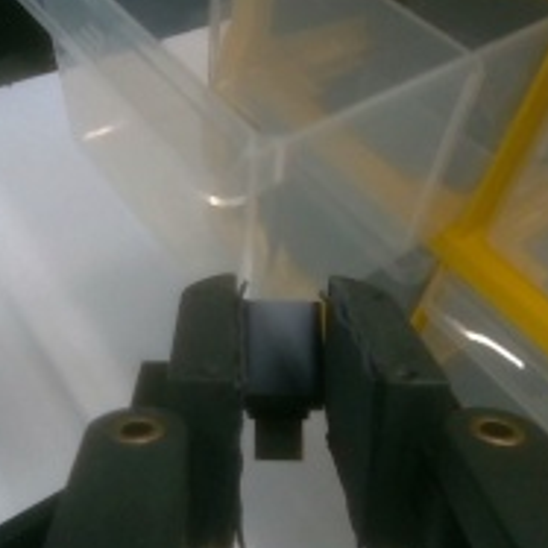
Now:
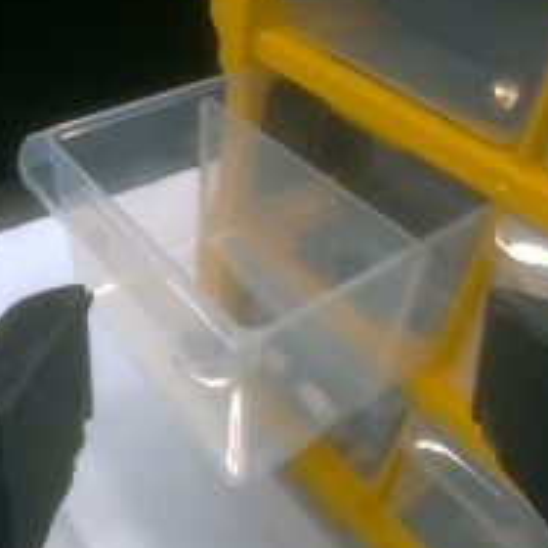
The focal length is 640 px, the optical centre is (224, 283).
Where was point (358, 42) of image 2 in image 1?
out of view
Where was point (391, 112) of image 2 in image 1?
out of view
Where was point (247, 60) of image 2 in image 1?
out of view
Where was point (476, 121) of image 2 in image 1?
out of view
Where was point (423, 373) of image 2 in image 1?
[455, 231]
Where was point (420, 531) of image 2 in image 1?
hidden
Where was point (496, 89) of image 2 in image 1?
out of view
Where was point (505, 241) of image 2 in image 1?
out of view
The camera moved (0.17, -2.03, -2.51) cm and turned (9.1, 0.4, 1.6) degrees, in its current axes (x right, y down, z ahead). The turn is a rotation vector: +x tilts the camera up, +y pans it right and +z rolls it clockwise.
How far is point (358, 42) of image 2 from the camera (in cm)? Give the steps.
In image 1: out of view, so can't triangulate
Estimated depth: about 22.6 cm
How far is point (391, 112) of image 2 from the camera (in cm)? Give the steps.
In image 1: out of view, so can't triangulate
Estimated depth: about 21.6 cm
